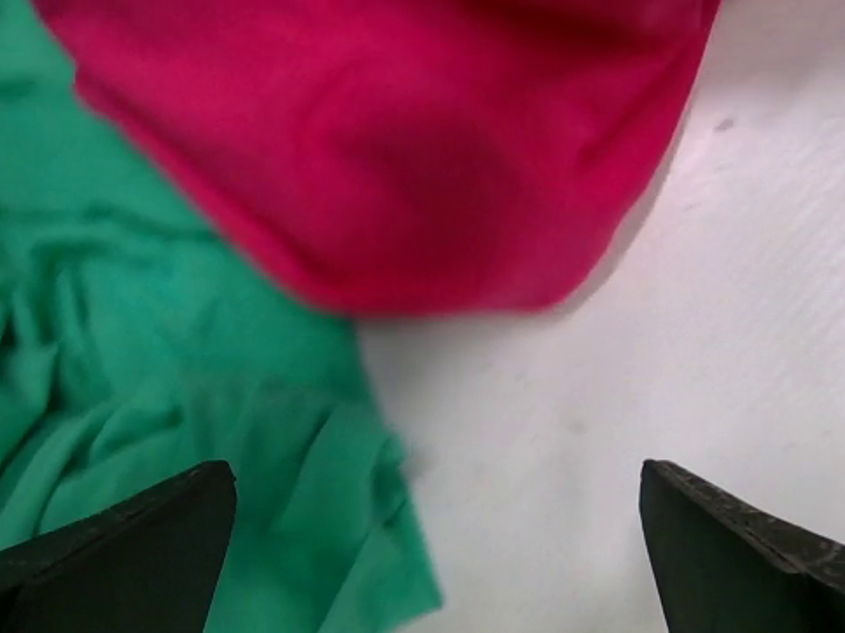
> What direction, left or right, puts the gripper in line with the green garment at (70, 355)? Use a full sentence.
With respect to the fingers, the green garment at (70, 355) is located on the left.
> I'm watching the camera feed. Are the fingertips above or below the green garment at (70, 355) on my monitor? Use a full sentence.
The fingertips appear below the green garment at (70, 355) in the shot.
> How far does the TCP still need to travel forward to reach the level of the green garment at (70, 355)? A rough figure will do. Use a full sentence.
Counting only the direction the gripper points, the green garment at (70, 355) is ahead of the jaw tips by 3 in.
